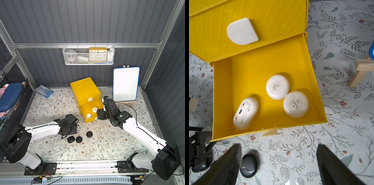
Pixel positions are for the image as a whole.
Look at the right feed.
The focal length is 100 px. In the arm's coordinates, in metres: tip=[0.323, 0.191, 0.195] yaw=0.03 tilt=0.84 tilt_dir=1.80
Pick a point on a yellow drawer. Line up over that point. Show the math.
Yellow drawer: pixel (251, 71)
Where the gripper would land: (296, 138)
Error right in the image ≈ -0.095 m
Error up in the image ≈ 0.142 m
Image right, in the arm's axes = (cos(yaw), sin(yaw)) = (cos(0.03), sin(0.03)) = (1.000, 0.030)
Image up, in the arm's axes = (-sin(yaw), cos(yaw)) = (-0.030, 1.000)
Move = error right · image right + error up · image up = -0.095 · (1.000, 0.030) + 0.142 · (-0.030, 1.000) = (-0.099, 0.139) m
New position = tip + move = (0.323, 0.191) + (-0.099, 0.139) = (0.224, 0.330) m
Length of the move = √((-0.099)² + 0.139²) = 0.171 m
Lined up to begin with (within 0.02 m)? 0.171 ≥ 0.02, so no
